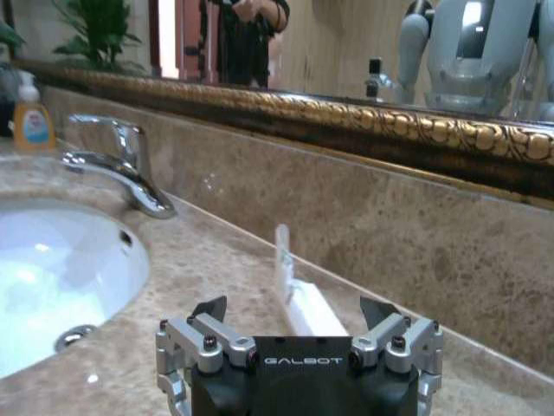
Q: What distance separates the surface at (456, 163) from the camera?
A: Approx. 293mm
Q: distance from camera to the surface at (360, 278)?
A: Approx. 375mm
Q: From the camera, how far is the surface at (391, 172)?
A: Approx. 333mm
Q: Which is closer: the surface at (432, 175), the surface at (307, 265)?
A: The surface at (432, 175)
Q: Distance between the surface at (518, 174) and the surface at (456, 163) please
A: Approx. 51mm
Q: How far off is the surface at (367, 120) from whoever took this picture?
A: Approx. 328mm
